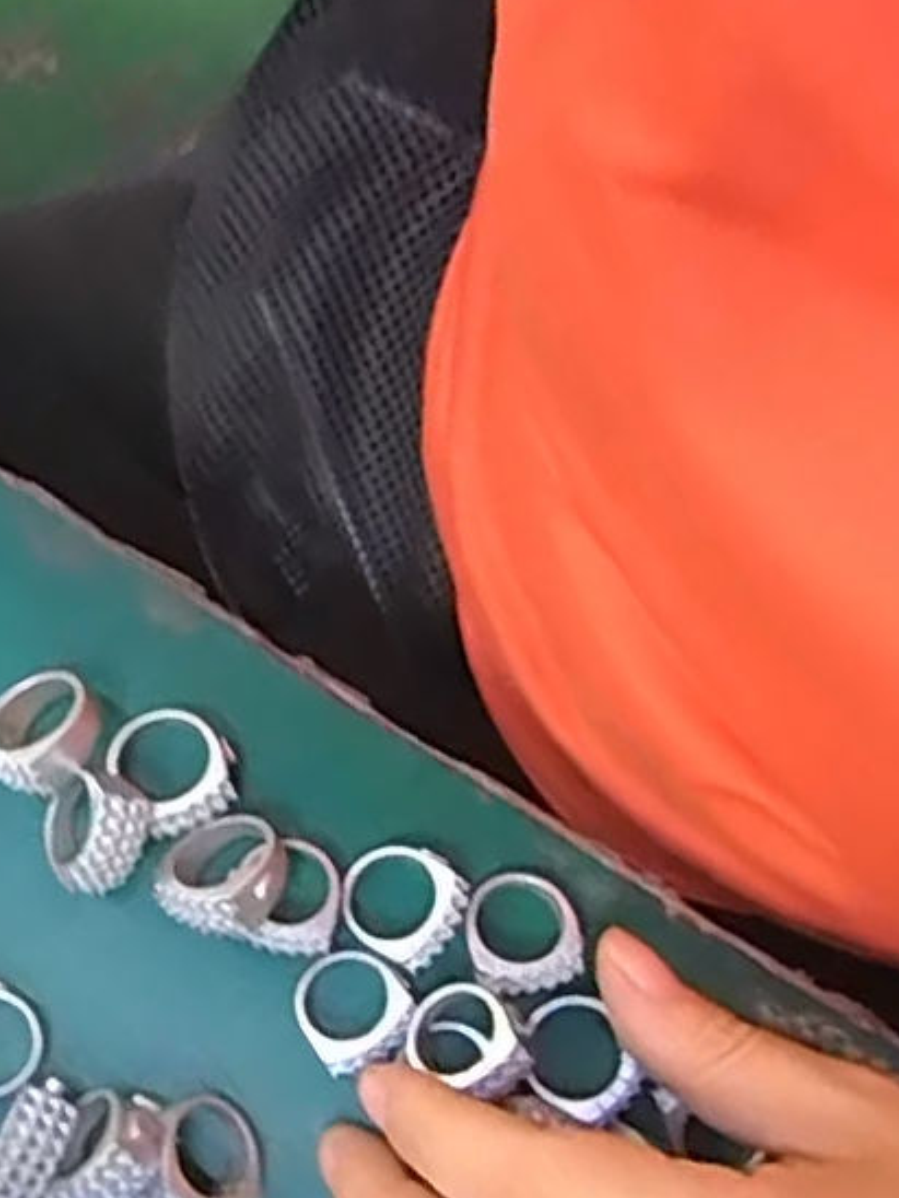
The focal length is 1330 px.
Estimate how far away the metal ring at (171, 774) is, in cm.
26.6
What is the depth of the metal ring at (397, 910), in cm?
26.1
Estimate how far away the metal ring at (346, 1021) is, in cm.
25.8
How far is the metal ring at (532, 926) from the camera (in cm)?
26.1
